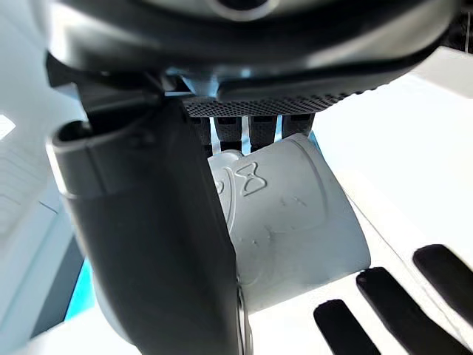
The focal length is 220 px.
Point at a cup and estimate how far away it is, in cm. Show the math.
Pixel: (284, 215)
Edge pixels: (270, 144), (310, 289)
Apparent size = sqrt((310 - 270)^2 + (289 - 144)^2) = 150 px
Real size: about 6.8 cm
Distance from the camera = focal length * real size / apparent size = 220 * 6.8 / 150 = 10.0 cm
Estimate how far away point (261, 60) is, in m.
0.050
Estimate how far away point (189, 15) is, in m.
0.042
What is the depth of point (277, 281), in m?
0.090
